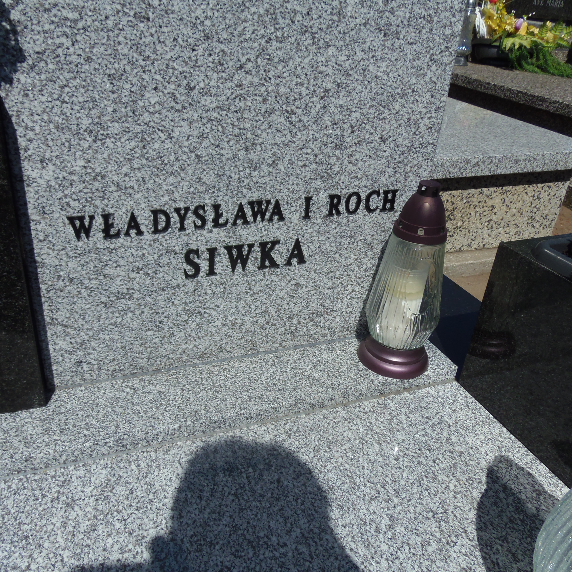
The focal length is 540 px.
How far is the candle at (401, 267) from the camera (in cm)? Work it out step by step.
Opposite edges: (426, 179), (390, 377)
Real span ≈ 32.1 cm
Span in pixels = √((426 - 390)² + (377 - 179)²) = 201 px
Depth = focal length · real span / span in pixels = 540 · 32.1 / 201 = 86.2 cm
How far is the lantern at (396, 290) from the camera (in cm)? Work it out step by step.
Opposite edges: (435, 180), (385, 376)
Real span ≈ 32.2 cm
Span in pixels = √((435 - 385)² + (376 - 180)²) = 202 px
Depth = focal length · real span / span in pixels = 540 · 32.2 / 202 = 86.1 cm
